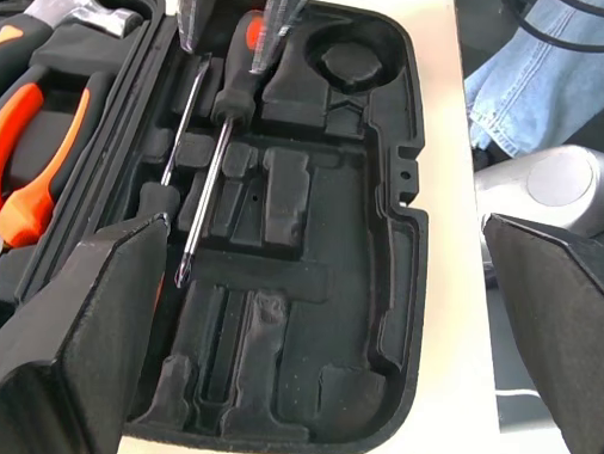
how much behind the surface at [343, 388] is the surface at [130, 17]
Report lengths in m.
Around 0.08 meters.
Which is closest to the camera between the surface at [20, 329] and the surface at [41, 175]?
The surface at [20, 329].
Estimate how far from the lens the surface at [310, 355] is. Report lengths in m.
Around 0.20 meters.
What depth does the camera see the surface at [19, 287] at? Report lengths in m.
Around 0.18 meters.
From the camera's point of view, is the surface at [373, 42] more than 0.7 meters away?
No.
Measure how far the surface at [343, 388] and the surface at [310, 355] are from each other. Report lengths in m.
Around 0.02 meters.
